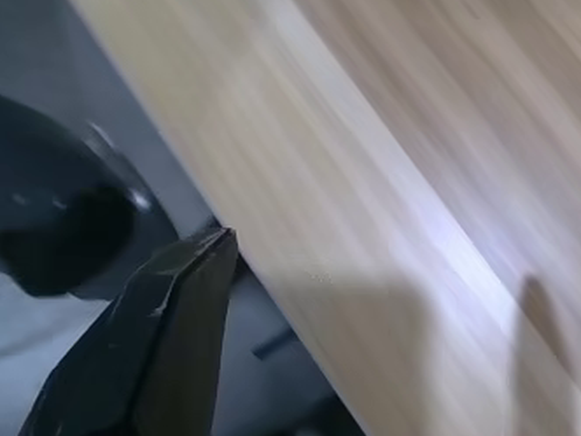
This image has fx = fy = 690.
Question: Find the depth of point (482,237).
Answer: 17.6 cm

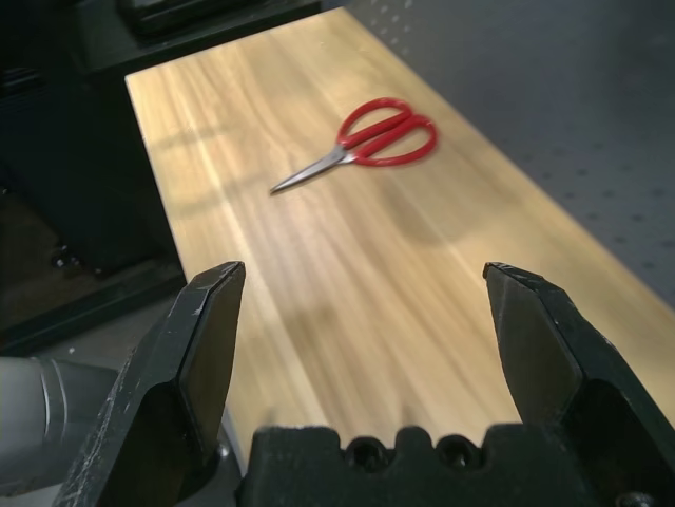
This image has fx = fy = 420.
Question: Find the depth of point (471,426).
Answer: 23.5 cm

